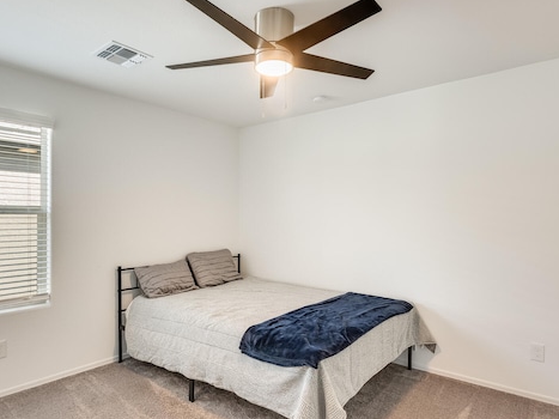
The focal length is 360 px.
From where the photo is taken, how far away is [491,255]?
290 centimetres

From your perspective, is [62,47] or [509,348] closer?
[62,47]

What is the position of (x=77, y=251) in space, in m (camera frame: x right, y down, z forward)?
(-1.73, 0.36, 3.03)

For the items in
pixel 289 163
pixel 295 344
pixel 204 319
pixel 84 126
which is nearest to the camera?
pixel 295 344

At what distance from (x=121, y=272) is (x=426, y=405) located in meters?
2.75

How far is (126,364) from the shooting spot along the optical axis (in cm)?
321

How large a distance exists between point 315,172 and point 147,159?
5.66 ft

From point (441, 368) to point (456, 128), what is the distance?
2017 mm

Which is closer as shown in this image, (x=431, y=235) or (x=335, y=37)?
(x=335, y=37)

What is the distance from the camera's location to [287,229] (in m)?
4.13

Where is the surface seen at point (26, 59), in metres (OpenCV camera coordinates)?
(-1.80, -1.07, 2.55)

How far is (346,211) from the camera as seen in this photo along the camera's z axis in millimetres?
3668

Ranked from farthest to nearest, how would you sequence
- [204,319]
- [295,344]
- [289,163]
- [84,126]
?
1. [289,163]
2. [84,126]
3. [204,319]
4. [295,344]

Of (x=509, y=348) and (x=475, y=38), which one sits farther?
(x=509, y=348)

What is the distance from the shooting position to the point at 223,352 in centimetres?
243

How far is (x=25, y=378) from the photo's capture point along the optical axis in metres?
2.69

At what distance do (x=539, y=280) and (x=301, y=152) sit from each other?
2.41 m

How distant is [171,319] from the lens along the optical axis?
2.84m

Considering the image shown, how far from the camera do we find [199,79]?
2.95 meters

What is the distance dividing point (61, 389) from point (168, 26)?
273 centimetres

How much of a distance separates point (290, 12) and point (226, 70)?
2.99 ft

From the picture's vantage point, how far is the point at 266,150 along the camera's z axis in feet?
14.2

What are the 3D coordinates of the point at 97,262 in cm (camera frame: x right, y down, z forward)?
(-162, 48, 317)
